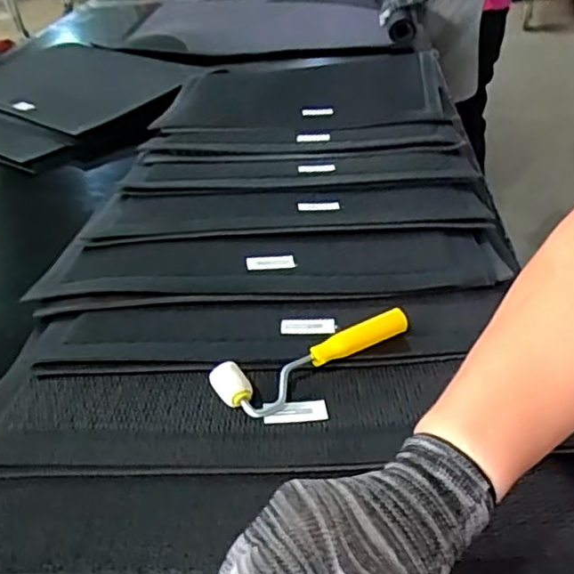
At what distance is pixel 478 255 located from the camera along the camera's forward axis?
0.646m

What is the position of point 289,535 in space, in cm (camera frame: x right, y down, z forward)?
(0.1, 11.2, 27.7)

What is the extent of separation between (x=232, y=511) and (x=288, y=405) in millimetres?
101

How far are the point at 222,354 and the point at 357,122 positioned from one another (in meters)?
0.553

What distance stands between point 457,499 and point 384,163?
0.635 m

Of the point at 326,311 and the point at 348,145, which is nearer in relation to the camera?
the point at 326,311

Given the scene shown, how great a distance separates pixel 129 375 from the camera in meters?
0.539

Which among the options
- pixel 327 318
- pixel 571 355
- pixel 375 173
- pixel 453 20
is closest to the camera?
pixel 571 355

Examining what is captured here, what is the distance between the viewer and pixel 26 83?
4.142 feet

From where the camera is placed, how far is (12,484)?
0.451 m

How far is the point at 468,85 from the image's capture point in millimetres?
1816

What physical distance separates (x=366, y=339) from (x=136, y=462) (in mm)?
218

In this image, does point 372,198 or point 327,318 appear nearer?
point 327,318

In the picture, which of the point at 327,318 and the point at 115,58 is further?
the point at 115,58

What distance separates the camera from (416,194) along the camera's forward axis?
793mm

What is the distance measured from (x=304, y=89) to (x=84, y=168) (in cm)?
38.8

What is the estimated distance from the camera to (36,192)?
1010mm

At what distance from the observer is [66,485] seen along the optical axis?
0.448m

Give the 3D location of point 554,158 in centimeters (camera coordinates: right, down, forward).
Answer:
(106.7, -50.8, 251.1)

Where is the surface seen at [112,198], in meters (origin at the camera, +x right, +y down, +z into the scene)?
(-0.220, -0.111, 0.807)

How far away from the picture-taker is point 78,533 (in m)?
0.409

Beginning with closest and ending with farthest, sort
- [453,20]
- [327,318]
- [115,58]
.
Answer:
1. [327,318]
2. [115,58]
3. [453,20]

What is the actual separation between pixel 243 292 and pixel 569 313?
0.352 m
